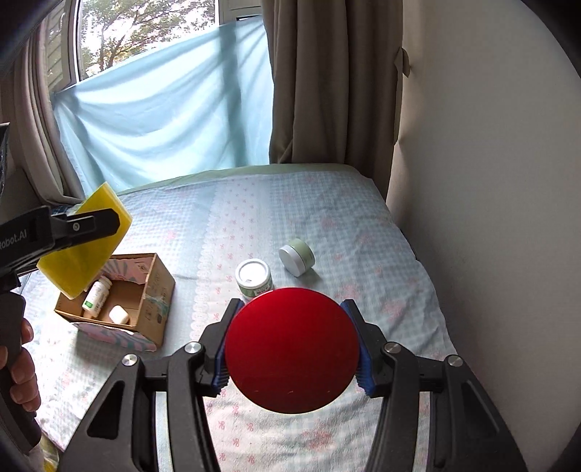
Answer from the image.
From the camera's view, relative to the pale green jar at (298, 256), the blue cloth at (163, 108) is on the left.
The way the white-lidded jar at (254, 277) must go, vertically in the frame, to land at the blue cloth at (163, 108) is up.
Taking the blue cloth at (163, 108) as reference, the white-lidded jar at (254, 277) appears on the right side in the photo.
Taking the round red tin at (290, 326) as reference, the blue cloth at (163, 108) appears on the left side in the photo.
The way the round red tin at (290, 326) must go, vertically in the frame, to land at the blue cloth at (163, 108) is up.
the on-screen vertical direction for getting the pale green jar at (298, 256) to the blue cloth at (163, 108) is up
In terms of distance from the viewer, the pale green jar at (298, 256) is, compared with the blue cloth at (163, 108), closer.
